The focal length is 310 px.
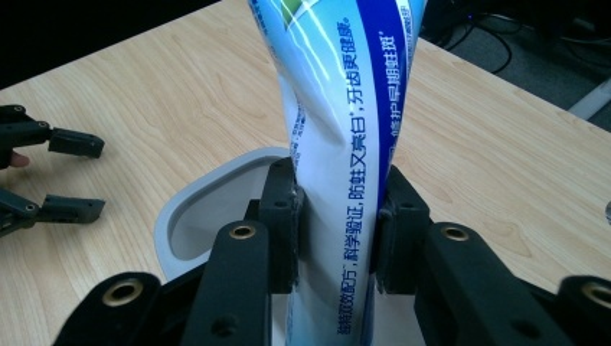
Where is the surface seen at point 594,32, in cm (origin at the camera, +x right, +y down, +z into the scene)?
(136.1, -66.0, 146.9)

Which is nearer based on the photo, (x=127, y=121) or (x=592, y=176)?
(x=592, y=176)

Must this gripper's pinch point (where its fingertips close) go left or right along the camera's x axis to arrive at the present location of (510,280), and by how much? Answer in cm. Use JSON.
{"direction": "right", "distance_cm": 2.9}

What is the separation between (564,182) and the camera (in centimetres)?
26.9

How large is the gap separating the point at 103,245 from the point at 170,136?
11.8cm

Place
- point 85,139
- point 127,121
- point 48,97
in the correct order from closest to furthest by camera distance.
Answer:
point 85,139, point 127,121, point 48,97

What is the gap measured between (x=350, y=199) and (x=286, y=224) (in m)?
0.017

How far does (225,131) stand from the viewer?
0.313m

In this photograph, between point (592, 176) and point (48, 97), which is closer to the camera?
point (592, 176)

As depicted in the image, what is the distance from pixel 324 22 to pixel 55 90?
1.372ft

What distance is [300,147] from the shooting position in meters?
0.084

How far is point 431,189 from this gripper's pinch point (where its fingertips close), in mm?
186

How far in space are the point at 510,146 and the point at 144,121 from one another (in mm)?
364

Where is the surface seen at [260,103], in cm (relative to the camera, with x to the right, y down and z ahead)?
(-4.8, -7.4, 33.5)

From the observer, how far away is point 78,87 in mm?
361

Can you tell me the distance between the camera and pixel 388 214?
78mm

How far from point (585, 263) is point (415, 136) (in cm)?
16.1

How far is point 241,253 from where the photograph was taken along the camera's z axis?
0.066m

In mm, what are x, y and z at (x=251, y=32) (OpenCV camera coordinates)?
(-71, -186, 415)

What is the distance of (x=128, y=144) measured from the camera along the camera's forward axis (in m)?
0.309

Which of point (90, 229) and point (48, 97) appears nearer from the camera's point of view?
point (90, 229)

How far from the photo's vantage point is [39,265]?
240 mm

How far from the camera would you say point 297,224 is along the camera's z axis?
0.279 ft

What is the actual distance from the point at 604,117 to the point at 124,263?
1.582 meters

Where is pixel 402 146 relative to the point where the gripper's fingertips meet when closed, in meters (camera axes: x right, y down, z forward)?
(0.084, -0.032, 0.186)

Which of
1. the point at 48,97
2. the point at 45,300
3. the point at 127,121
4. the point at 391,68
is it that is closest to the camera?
the point at 391,68

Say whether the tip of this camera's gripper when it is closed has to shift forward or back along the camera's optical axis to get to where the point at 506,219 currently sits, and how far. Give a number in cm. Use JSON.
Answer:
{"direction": "forward", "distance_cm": 13.8}
